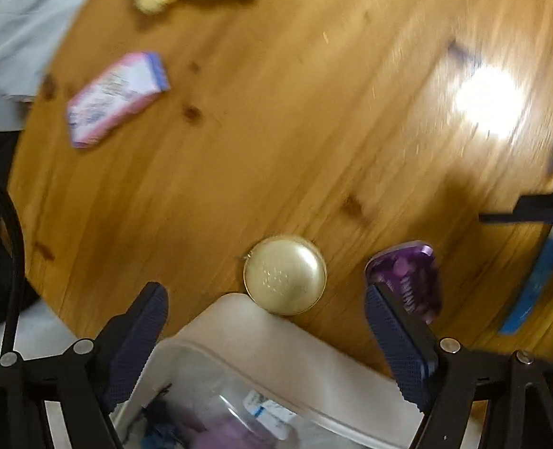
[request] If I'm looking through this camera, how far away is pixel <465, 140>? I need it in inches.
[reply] 7.9 in.
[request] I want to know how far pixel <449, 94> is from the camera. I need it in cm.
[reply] 19.6 cm.
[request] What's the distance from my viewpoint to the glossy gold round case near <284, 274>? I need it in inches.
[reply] 8.2 in.
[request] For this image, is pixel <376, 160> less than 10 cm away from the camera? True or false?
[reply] False.
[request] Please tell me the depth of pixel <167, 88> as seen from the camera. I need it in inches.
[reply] 7.5 in.
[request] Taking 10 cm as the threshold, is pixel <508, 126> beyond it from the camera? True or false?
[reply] True.
